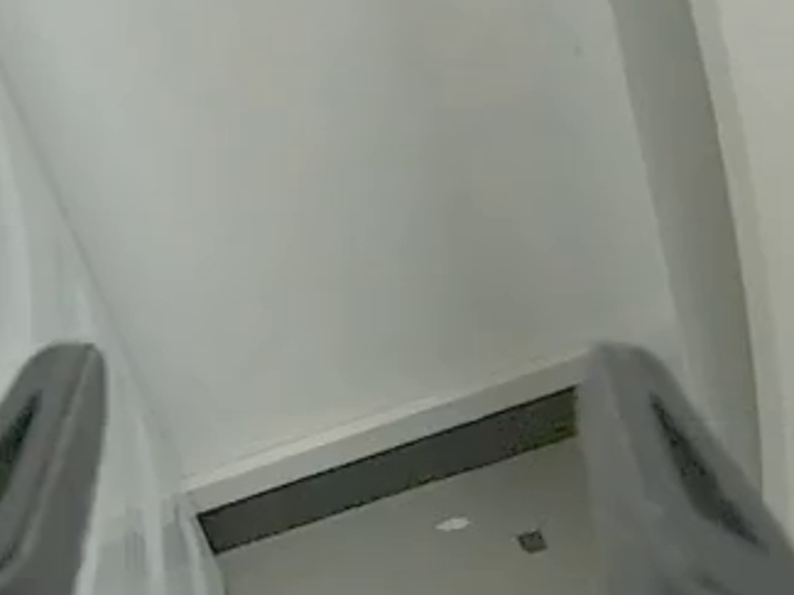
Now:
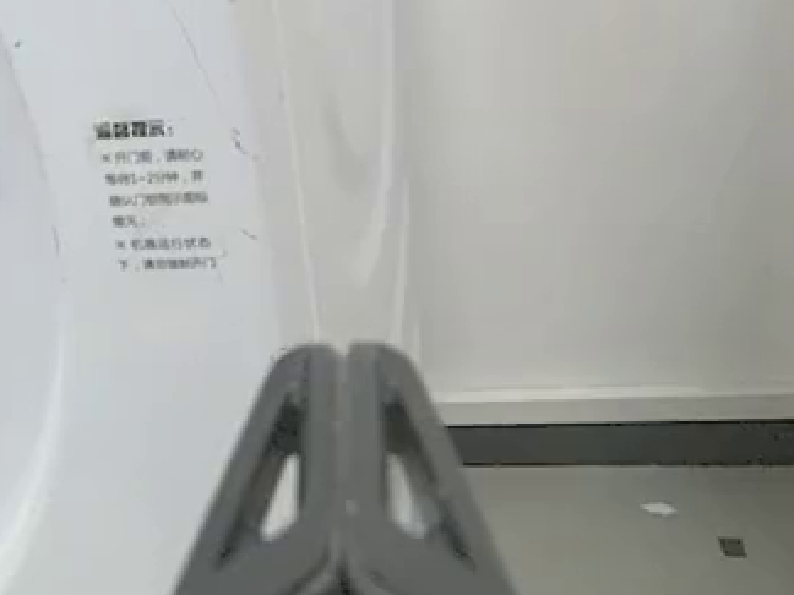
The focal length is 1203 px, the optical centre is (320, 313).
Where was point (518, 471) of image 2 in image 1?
[305, 530]
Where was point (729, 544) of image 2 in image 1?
[528, 540]
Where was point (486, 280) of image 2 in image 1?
[207, 345]
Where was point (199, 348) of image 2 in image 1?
out of view
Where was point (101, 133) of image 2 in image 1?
out of view
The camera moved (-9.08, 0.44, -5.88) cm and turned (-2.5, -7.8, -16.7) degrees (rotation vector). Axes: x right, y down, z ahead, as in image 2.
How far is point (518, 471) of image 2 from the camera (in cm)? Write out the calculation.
In image 1: (305, 530)
Lens distortion: small
With the camera's turn undone = (305, 530) rotated by (2.5, 7.8, 16.7) degrees = (413, 488)
Parallax in x = 413 − 518 = -105 px
Pixels from centre = 413 − 320 = 93 px
Depth = (focal length × move right − pixels from centre × move ahead) / parallax = (1203 × (-9.08) − 93 × (-5.88)) / (-105) = (-10923.24 − (-546.84)) / (-105) = -10376.4 / (-105) = 98.8 cm
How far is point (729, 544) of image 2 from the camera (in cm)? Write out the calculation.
In image 1: (528, 540)
Lens distortion: small
With the camera's turn undone = (528, 540) rotated by (2.5, 7.8, 16.7) degrees = (628, 568)
Parallax in x = 628 − 729 = -101 px
Pixels from centre = 628 − 320 = 308 px
Depth = (focal length × move right − pixels from centre × move ahead) / parallax = (1203 × (-9.08) − 308 × (-5.88)) / (-101) = (-10923.24 − (-1811.04)) / (-101) = -9112.2 / (-101) = 90.2 cm
